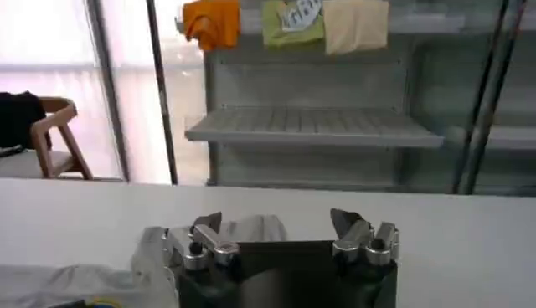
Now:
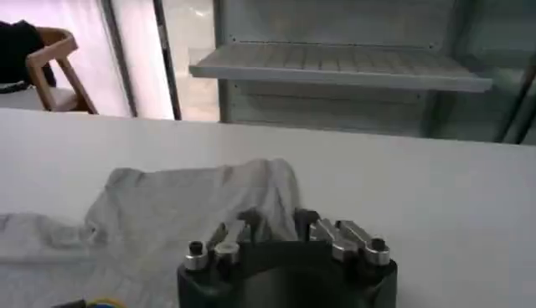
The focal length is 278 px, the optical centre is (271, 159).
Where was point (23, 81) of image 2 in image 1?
[20, 145]
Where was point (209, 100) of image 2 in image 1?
[200, 159]
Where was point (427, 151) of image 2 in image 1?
[383, 202]
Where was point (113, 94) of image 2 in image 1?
[106, 154]
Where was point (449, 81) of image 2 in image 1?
[408, 138]
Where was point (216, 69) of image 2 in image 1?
[208, 133]
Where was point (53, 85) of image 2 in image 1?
[49, 149]
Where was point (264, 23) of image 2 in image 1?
[249, 91]
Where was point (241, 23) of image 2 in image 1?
[229, 91]
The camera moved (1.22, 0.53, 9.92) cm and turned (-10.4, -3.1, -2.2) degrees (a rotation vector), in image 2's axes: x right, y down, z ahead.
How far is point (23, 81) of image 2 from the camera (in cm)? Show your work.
Match in image 1: (20, 145)
Lens distortion: small
Without the rotation = (20, 145) rotated by (10.4, 3.1, 2.2) degrees = (41, 86)
Parallax in x = 41 - 23 = 18 px
Pixels from centre = 41 - 271 = -230 px
Depth = (focal length * move right - pixels from centre * move ahead) / parallax = (278 * 1.22 - (-230) * 9.92) / 18 = (339.16 - (-2281.6)) / 18 = 2620.76 / 18 = 145.6 cm
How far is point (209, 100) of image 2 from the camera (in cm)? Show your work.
Match in image 1: (200, 159)
Lens distortion: small
Without the rotation = (200, 159) rotated by (10.4, 3.1, 2.2) degrees = (216, 106)
Parallax in x = 216 - 209 = 7 px, too small to triangulate
Depth by eye ≈ 154.4 cm
